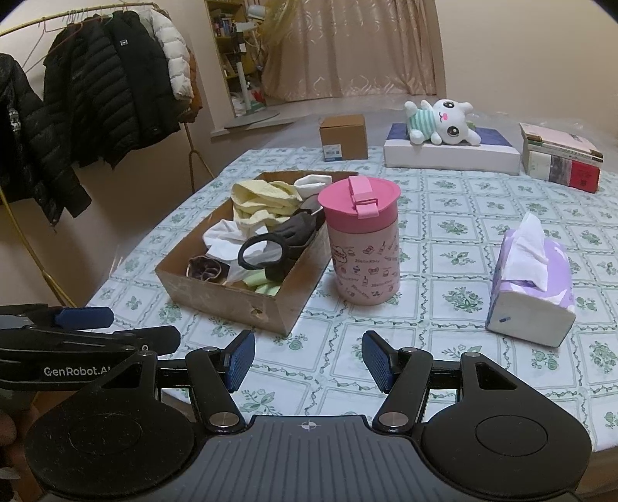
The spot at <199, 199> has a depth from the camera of 70.8cm.
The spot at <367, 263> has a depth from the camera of 32.0cm.
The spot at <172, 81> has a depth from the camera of 92.9cm.
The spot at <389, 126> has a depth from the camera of 99.5cm.
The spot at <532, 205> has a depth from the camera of 45.0cm.
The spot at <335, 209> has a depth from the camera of 29.1cm.
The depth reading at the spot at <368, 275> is 33.1cm.
